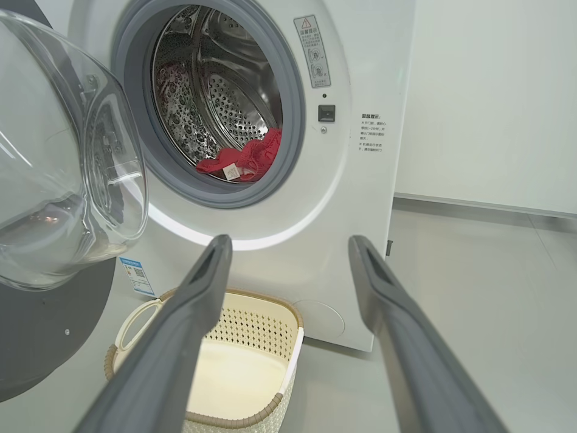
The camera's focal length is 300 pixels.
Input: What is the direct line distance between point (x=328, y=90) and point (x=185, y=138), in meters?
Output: I get 0.350 meters.
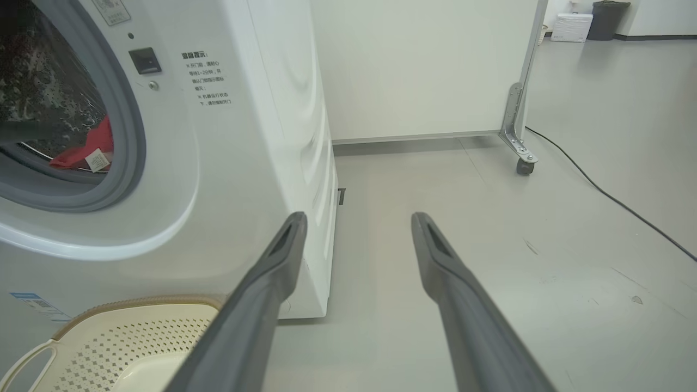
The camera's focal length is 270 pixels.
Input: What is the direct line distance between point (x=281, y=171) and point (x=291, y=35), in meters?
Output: I get 0.202 meters.
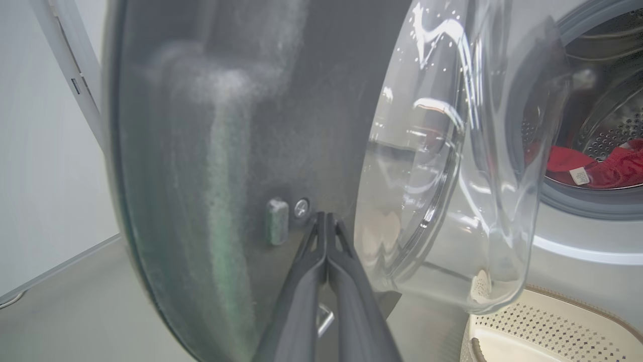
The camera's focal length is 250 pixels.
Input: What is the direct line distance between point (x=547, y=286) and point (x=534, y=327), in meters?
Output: I get 0.087 meters.
